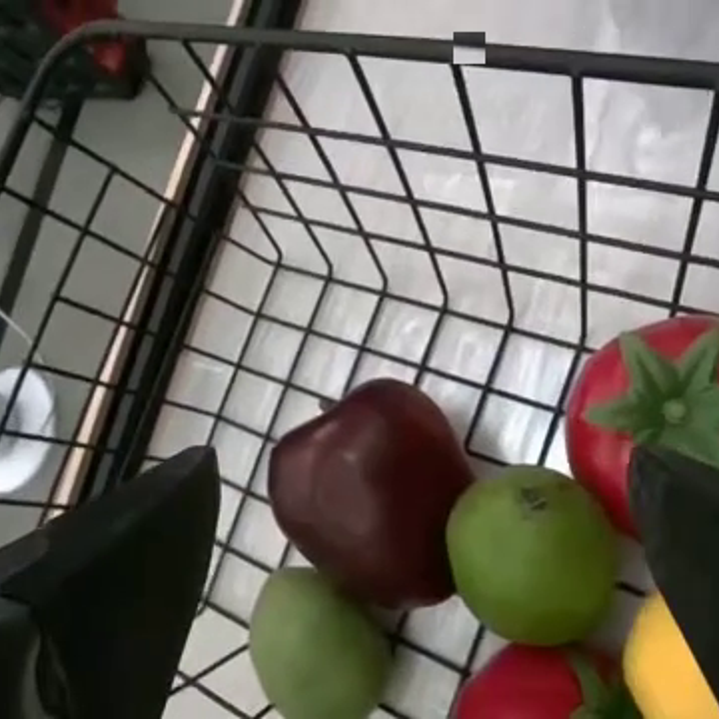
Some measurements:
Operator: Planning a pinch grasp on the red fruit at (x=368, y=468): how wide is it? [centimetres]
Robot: 6.0 cm
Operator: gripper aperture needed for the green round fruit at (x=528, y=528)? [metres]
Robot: 0.044 m
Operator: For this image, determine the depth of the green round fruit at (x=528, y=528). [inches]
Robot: 6.5 in
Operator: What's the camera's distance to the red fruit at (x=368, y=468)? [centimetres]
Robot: 19.6 cm
